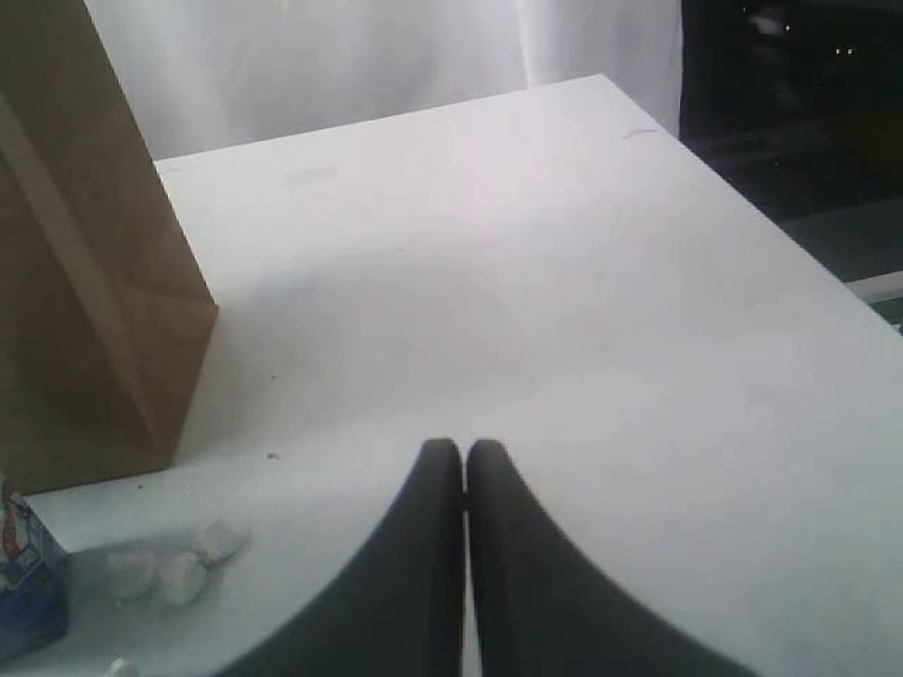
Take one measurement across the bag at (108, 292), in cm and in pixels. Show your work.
Real size ≈ 20.9 cm
Endpoints: (108, 64), (108, 477)
Size in pixels = 477 − 64 = 413 px
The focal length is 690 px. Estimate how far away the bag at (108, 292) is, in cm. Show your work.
Depth = focal length × real size ÷ size in pixels = 690 × 20.9 ÷ 413 = 34.9 cm
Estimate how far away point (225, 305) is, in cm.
47.4
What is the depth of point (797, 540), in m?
0.278
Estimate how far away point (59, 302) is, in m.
0.302
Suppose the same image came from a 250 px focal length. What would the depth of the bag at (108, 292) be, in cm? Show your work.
Depth = focal length × real size ÷ size in pixels = 250 × 20.9 ÷ 413 = 12.7 cm
